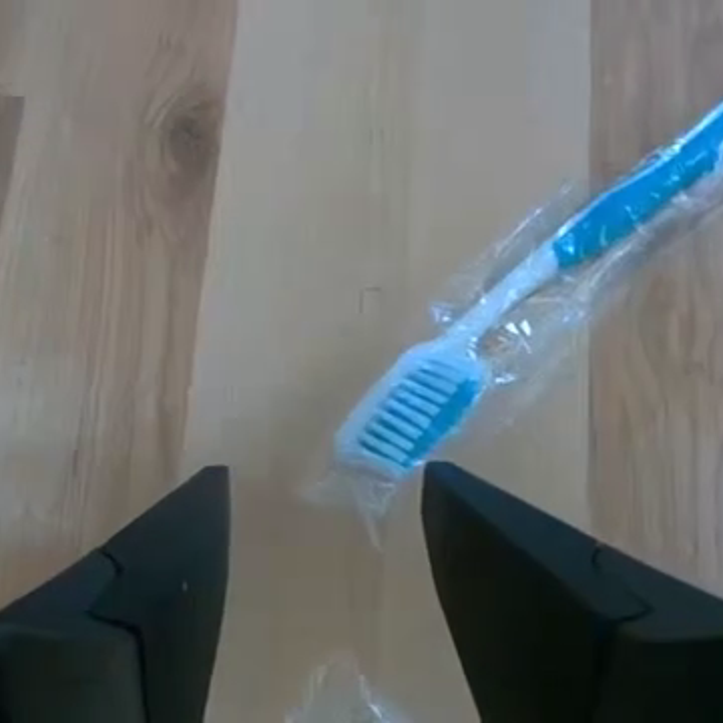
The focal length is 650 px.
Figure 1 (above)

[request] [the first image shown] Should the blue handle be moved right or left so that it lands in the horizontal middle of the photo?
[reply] left
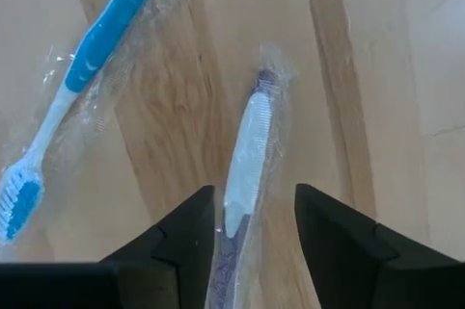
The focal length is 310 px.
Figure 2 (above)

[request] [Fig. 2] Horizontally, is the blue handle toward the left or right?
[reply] left
